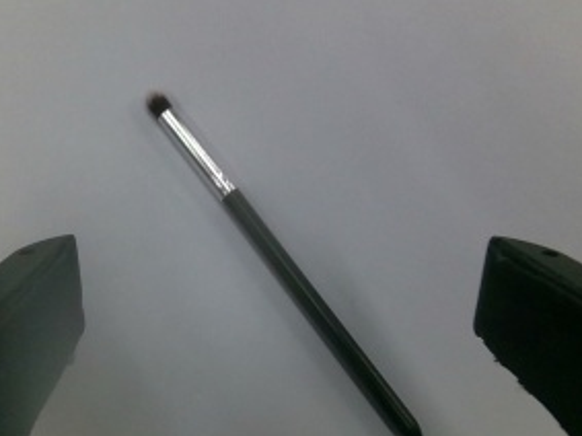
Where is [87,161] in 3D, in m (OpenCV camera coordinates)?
(-0.078, -0.022, 0.163)

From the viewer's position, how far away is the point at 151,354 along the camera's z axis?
0.492 feet

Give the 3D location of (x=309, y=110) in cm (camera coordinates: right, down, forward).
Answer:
(0.7, -4.2, 17.5)

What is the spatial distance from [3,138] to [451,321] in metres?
0.180

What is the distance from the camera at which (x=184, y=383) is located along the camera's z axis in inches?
5.86

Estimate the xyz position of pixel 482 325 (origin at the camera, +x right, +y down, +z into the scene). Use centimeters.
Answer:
(4.1, 2.3, 10.1)

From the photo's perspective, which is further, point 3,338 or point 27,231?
point 27,231

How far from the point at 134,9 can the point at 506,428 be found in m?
0.208

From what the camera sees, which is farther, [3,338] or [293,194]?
[293,194]

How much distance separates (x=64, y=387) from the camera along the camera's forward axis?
0.475ft

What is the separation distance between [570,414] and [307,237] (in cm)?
9.7

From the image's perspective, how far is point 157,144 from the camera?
16.7 centimetres

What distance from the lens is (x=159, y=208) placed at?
16.2 cm

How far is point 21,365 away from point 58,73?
14.0 cm

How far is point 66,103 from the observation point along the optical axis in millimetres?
168

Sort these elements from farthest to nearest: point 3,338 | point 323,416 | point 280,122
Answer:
point 280,122
point 323,416
point 3,338

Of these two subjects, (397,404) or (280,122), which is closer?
(397,404)

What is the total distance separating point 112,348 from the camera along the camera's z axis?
0.490 feet

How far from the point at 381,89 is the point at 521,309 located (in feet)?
0.370

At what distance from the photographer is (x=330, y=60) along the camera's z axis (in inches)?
7.09

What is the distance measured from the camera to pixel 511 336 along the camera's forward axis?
9.2cm

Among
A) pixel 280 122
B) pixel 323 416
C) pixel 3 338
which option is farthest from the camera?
pixel 280 122

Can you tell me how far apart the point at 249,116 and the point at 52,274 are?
10.9 centimetres
